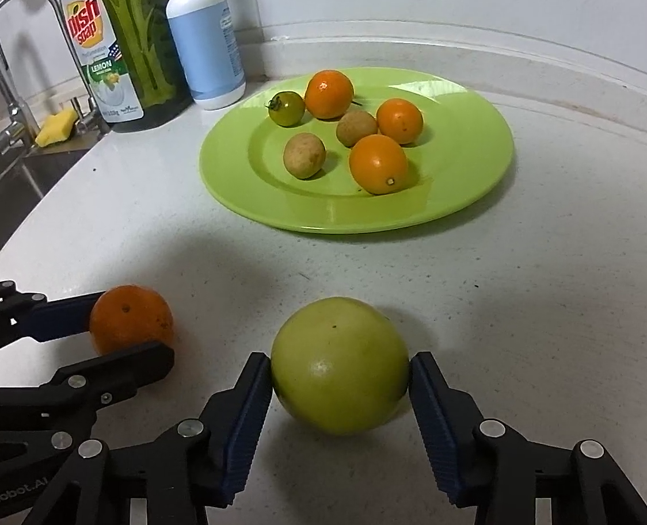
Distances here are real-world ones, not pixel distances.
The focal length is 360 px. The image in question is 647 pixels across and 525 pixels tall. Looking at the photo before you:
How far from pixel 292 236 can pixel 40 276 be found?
0.683 ft

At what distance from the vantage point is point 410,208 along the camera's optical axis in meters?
0.177

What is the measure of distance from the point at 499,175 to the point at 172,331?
7.50 inches

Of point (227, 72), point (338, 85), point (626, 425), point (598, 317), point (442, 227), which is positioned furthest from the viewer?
point (227, 72)

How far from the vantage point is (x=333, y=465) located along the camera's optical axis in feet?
0.393

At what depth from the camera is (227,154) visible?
0.238 meters

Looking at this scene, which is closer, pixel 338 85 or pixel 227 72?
pixel 338 85

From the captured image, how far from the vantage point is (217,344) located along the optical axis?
0.161 meters

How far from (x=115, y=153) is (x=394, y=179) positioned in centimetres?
29.9

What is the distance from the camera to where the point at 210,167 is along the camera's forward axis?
0.223 m

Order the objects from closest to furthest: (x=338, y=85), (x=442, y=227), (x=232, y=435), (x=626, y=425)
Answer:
(x=232, y=435) → (x=626, y=425) → (x=442, y=227) → (x=338, y=85)

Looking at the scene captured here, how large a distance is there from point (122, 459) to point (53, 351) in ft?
0.511

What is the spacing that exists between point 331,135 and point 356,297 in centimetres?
14.2

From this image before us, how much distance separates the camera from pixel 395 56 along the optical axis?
0.306 metres

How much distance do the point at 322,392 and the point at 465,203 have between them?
0.403 ft

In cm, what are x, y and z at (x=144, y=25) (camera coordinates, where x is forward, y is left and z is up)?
(25.8, 17.8, 23.0)

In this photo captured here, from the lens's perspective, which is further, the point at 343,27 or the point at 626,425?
the point at 343,27

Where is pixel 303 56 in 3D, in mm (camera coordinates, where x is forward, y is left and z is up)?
(338, 24, 222)

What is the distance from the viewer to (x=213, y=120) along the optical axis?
31.9cm

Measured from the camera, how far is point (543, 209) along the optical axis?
0.189 metres

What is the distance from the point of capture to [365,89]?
291mm

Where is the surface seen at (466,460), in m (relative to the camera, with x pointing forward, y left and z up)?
(0.067, -0.032, -0.045)

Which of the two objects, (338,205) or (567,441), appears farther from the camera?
(338,205)
